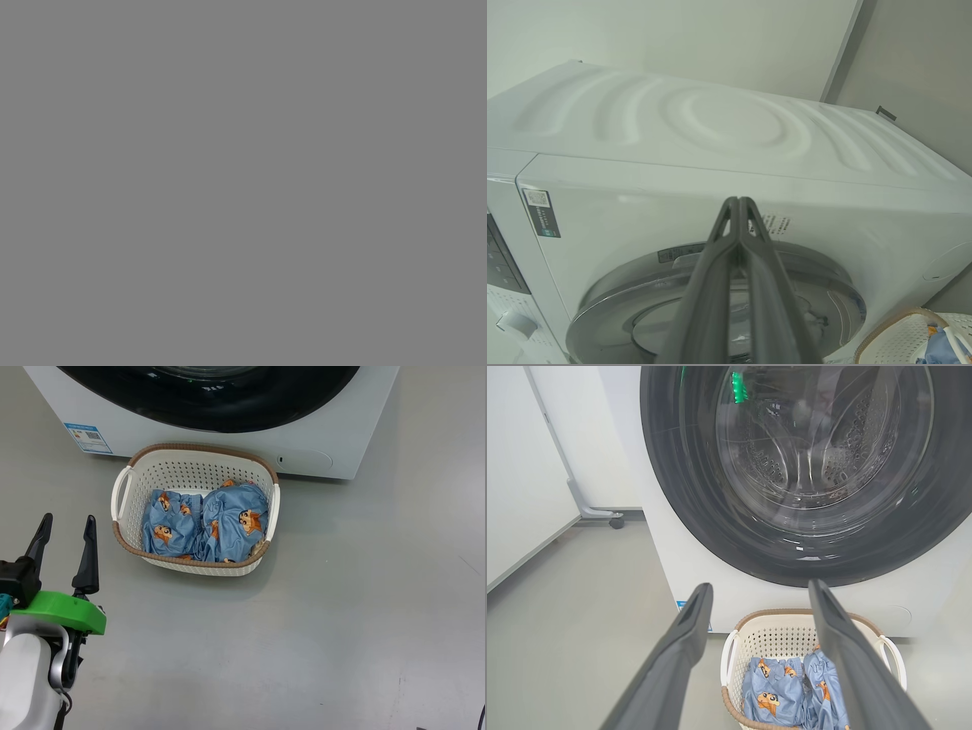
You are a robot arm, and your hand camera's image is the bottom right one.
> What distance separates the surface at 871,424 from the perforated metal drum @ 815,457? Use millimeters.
Close to 92 mm.
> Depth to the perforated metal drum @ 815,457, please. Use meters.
I'd estimate 0.41 m.
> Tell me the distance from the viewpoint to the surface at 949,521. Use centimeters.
Around 33 cm.
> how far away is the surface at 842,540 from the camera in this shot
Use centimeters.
Estimated at 40 cm.
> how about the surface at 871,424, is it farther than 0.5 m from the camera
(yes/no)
No.
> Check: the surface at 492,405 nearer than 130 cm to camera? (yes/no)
Yes.
